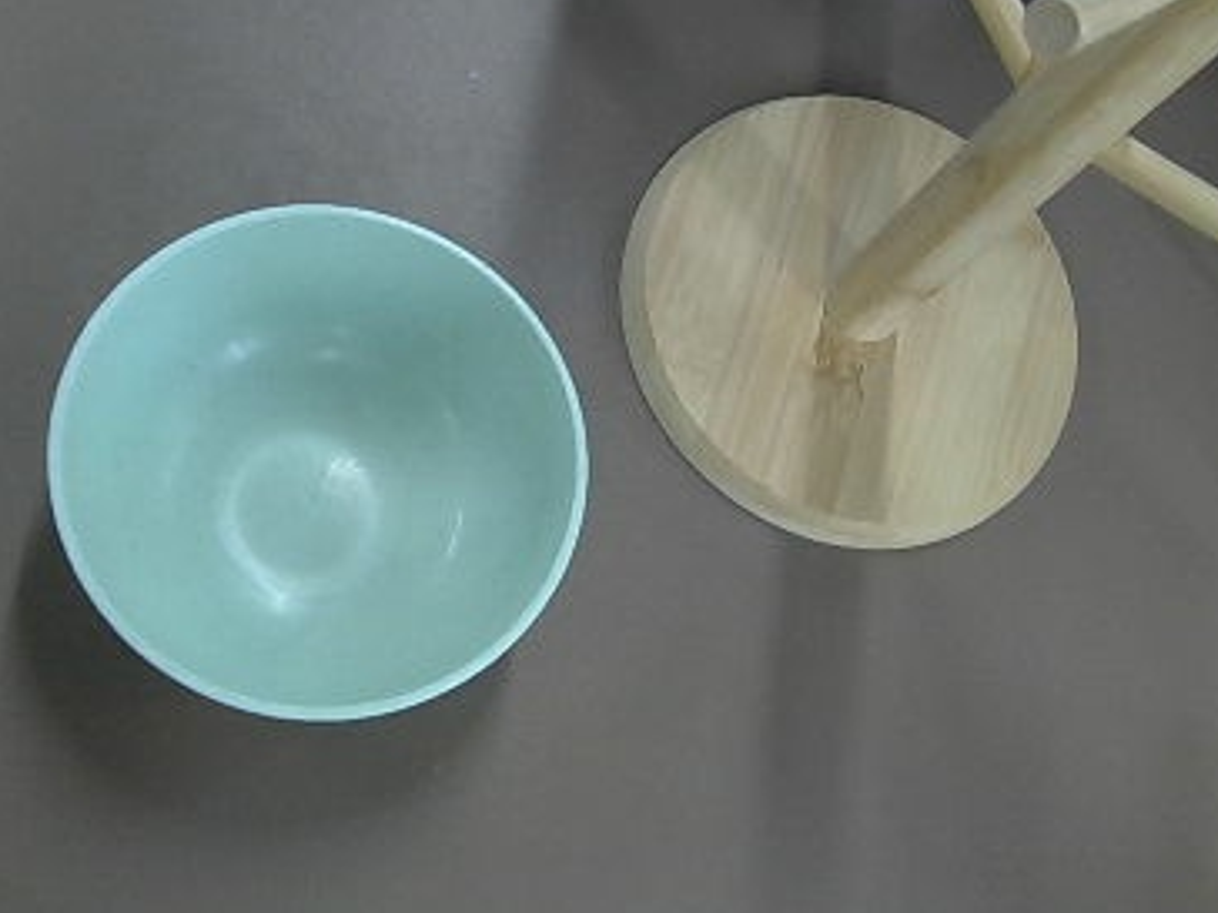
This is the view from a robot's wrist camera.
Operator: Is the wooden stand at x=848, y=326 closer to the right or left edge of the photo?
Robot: right
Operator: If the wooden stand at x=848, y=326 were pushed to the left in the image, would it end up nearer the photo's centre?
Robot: yes
